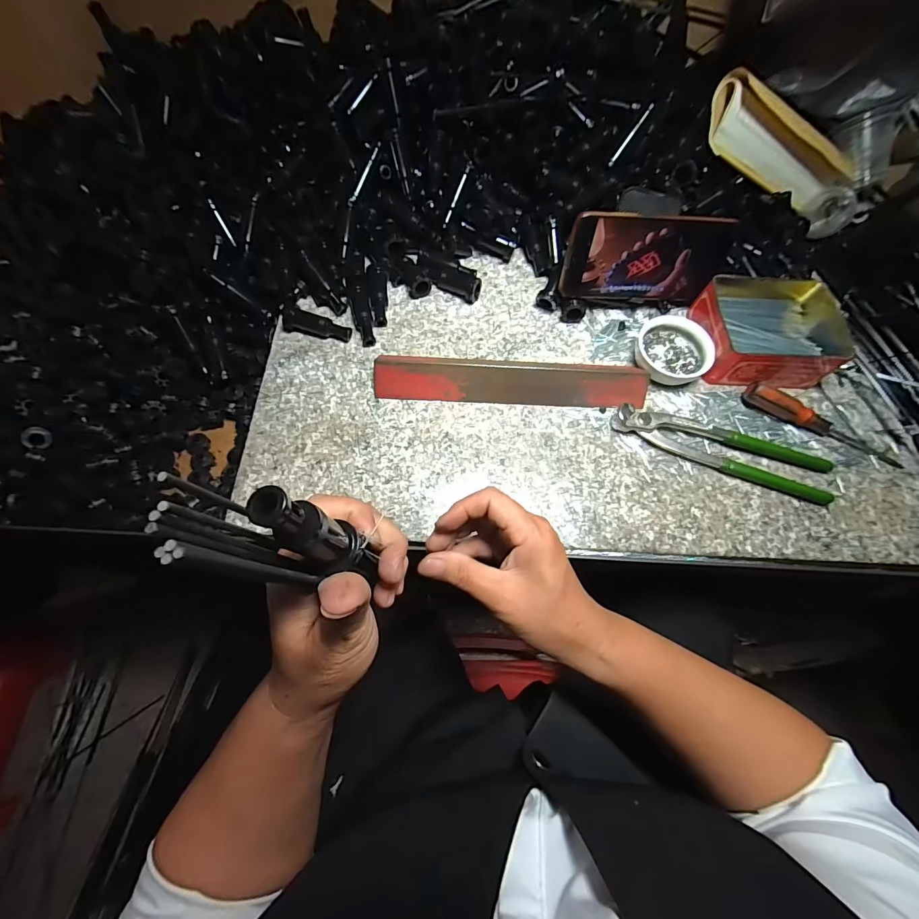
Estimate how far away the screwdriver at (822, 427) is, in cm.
38.3
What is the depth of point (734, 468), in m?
0.37
